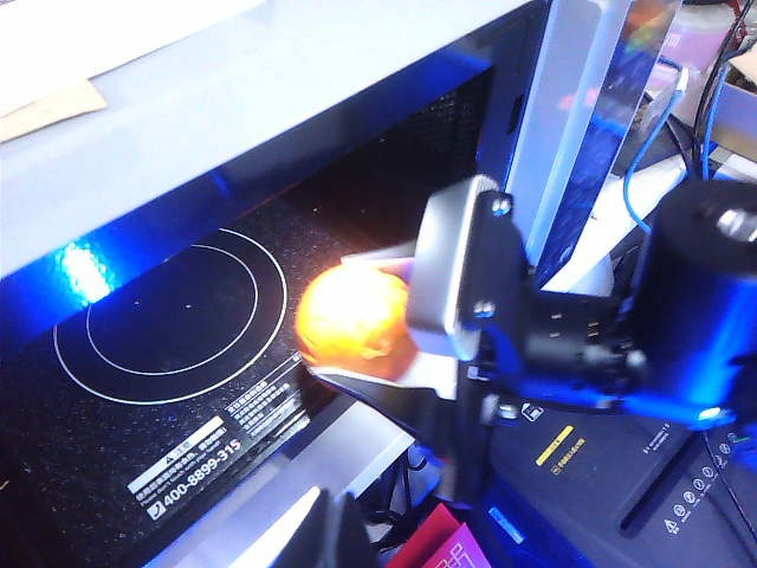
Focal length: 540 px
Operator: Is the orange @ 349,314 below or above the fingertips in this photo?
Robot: above
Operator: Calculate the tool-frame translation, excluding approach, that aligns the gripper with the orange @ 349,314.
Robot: left by 1.3 cm; down by 7.0 cm
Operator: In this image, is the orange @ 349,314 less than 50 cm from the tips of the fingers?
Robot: yes
